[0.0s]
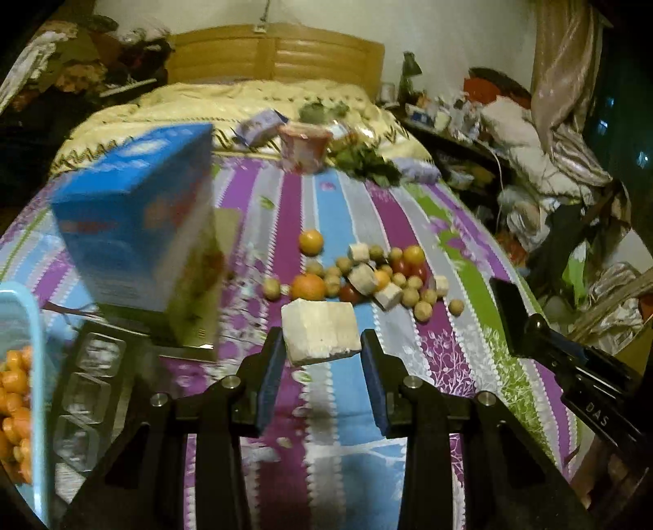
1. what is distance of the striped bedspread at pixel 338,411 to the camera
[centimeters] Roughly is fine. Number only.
22
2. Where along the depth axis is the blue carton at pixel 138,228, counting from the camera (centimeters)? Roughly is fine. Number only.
12
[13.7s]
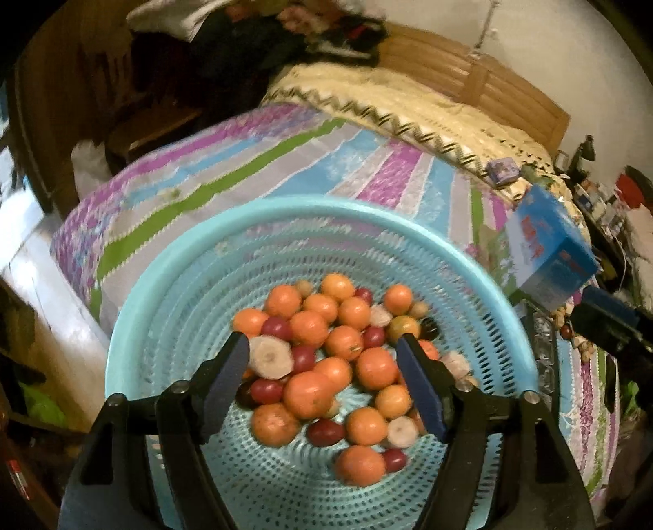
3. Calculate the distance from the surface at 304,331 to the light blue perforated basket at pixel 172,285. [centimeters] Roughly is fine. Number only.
13
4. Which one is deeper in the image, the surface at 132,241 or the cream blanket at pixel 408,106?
cream blanket at pixel 408,106
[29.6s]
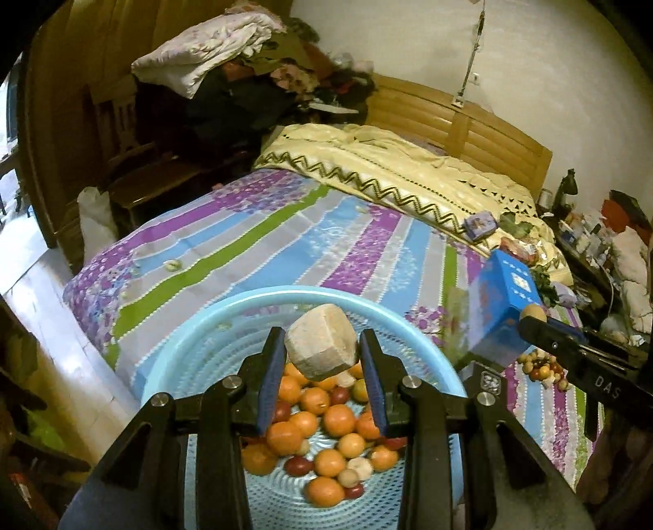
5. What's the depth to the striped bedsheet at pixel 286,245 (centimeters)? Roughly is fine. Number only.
56
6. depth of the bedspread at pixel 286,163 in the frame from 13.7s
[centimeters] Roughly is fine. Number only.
47
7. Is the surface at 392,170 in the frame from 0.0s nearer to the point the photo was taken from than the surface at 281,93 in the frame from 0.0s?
yep
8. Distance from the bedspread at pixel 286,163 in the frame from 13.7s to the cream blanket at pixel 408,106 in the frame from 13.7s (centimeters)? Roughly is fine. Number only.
68
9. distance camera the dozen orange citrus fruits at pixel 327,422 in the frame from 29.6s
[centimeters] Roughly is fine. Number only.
27
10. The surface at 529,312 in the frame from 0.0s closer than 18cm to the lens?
nope
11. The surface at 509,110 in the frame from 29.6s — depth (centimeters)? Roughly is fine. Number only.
114
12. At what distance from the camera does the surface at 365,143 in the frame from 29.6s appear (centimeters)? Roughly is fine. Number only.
125
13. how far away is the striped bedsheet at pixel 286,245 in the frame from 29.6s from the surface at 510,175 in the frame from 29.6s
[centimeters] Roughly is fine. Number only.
173
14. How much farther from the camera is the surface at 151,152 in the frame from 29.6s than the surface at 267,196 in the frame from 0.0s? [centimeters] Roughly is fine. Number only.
51
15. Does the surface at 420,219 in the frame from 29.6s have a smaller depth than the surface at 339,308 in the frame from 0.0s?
nope
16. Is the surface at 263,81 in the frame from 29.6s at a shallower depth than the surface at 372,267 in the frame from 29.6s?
nope
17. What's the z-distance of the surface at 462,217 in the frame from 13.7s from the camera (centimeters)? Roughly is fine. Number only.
49
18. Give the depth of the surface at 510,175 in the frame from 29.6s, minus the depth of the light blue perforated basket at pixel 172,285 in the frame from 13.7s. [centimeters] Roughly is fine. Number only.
117
